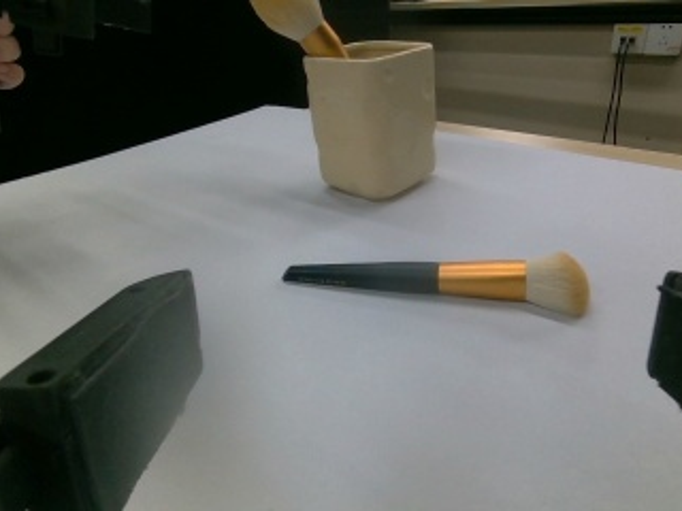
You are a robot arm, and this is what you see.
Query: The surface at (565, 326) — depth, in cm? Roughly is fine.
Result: ~22 cm
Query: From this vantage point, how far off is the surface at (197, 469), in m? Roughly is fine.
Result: ~0.18 m
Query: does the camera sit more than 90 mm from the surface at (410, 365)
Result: yes
